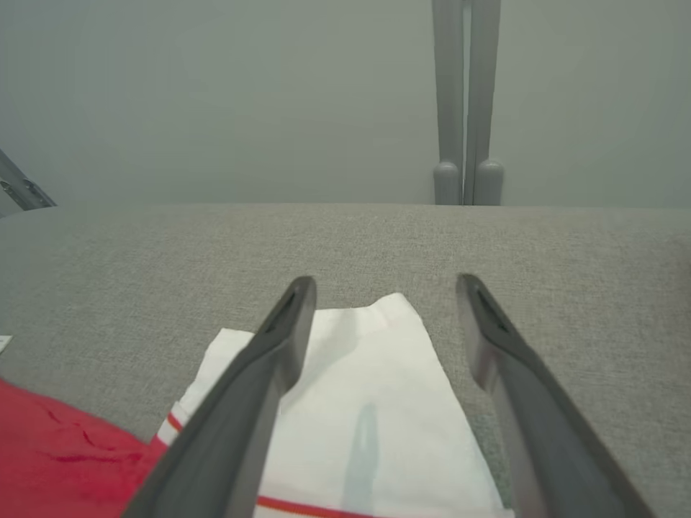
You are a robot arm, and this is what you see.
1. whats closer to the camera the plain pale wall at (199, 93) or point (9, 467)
point (9, 467)
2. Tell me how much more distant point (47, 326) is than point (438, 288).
5.2 centimeters
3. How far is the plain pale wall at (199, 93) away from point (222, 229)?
35.5 centimeters
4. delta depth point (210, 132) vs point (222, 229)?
29.2 centimeters
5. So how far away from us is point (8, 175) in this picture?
81.4 centimeters
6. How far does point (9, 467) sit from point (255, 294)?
15.3 centimeters
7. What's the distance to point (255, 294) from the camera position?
24.8 centimeters
